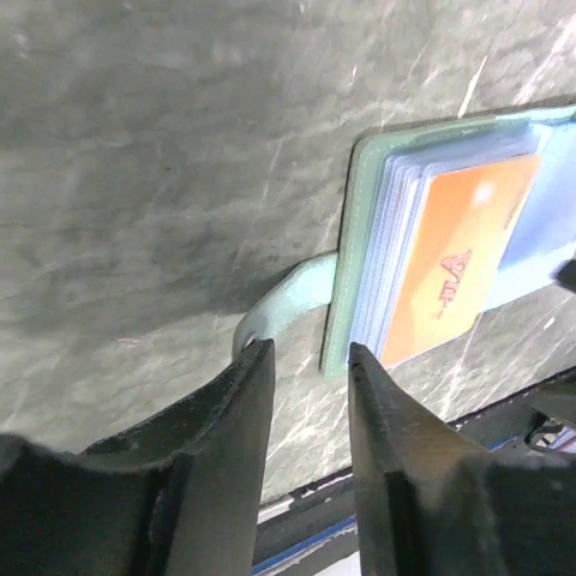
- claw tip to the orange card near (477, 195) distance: 0.076 meters
